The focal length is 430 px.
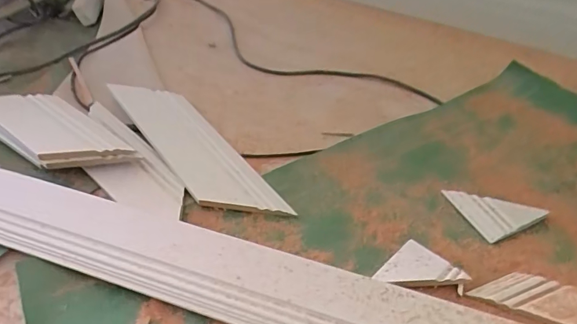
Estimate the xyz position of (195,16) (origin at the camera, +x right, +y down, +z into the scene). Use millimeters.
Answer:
(-213, -335, 987)

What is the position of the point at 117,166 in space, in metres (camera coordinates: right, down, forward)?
(-0.256, 0.007, 0.643)

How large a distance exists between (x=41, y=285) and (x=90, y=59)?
484mm

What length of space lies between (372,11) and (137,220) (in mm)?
631

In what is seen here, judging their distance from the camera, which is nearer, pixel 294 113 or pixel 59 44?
pixel 294 113

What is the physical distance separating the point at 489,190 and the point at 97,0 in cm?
93.3

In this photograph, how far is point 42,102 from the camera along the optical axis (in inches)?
27.51

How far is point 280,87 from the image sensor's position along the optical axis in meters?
0.80

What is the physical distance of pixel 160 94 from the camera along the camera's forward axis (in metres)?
0.74

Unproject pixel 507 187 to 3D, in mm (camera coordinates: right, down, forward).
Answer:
(310, 36, 607)

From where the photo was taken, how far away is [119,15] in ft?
3.16

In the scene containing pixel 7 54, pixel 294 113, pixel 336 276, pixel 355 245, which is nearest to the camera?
pixel 336 276

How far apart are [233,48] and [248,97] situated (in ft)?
0.49

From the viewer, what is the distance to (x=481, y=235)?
22.11 inches

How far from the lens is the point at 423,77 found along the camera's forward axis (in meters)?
0.86

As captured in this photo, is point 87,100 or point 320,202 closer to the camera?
point 320,202

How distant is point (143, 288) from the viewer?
20.08 inches

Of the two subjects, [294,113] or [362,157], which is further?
[294,113]

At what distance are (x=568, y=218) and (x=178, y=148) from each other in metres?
0.56

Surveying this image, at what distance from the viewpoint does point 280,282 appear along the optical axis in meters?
0.50

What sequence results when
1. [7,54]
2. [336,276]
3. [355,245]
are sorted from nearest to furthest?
[336,276] → [355,245] → [7,54]

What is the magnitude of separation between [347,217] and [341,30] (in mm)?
453

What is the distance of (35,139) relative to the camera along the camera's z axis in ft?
2.07
